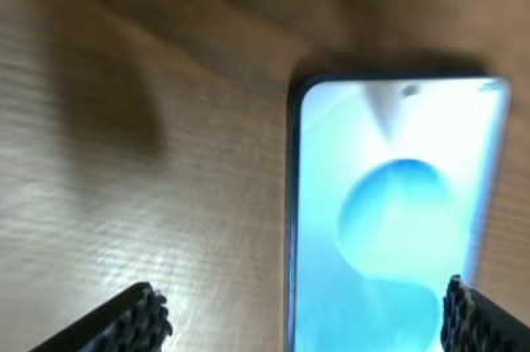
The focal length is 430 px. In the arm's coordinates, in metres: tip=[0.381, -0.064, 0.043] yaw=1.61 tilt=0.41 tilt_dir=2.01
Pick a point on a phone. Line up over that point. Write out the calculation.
Phone: pixel (396, 137)
Going straight down, the gripper lands at: (249, 224)
Error right in the picture ≈ 0.046 m
Error up in the picture ≈ 0.027 m
Picture right, in the arm's axes = (cos(yaw), sin(yaw)) = (cos(1.61), sin(1.61)) = (-0.039, 0.999)
Picture up, in the arm's axes = (-sin(yaw), cos(yaw)) = (-0.999, -0.039)
Move = error right × picture right + error up × picture up = 0.046 × (-0.039, 0.999) + 0.027 × (-0.999, -0.039) = (-0.029, 0.045) m
Goal = tip + move = (0.381, -0.064) + (-0.029, 0.045) = (0.352, -0.019) m
Distance to move = √((-0.029)² + 0.045²) = 0.054 m
Lined up before moving (within 0.02 m)? 0.054 ≥ 0.02, so no
